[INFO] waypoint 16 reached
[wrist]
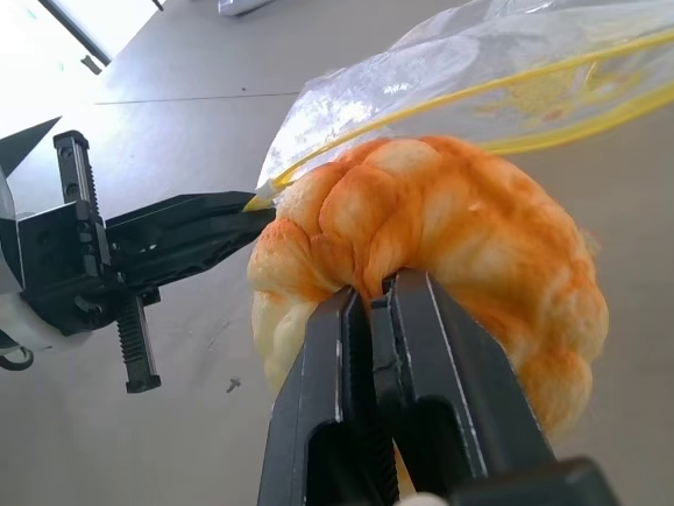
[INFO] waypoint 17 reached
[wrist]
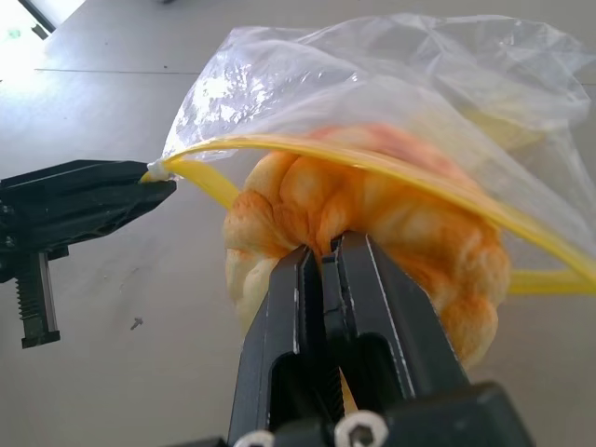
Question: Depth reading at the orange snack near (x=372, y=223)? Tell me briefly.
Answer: Close to 9.7 cm.

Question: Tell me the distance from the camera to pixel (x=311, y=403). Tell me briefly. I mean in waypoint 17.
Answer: The depth is 6.1 cm.

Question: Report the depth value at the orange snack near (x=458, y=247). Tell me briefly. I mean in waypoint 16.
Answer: Roughly 9.7 cm.

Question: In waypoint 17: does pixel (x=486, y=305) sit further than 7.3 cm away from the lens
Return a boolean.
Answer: True

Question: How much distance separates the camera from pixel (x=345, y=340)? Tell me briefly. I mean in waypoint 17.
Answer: 6.3 cm from the camera.

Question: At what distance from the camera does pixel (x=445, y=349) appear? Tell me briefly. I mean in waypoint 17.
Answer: That's 5.7 cm.

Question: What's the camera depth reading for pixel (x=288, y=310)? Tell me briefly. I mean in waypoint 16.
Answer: The depth is 10.1 cm.

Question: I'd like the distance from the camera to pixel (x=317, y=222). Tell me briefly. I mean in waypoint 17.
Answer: 9.9 cm.

